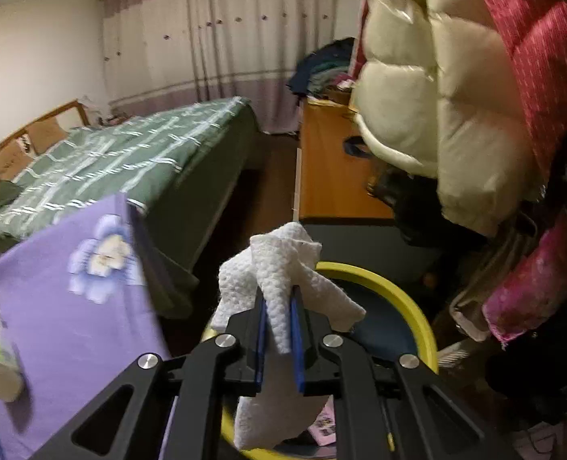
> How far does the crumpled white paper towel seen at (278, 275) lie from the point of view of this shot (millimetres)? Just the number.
115
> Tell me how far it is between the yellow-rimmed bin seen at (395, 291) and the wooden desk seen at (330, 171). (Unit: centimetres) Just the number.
55.9
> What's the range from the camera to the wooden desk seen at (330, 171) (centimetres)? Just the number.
75.0
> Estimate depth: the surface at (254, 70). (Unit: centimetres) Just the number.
232.2
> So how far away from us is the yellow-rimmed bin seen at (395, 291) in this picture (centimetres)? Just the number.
25.2
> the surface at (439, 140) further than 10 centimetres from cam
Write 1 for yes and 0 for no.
1
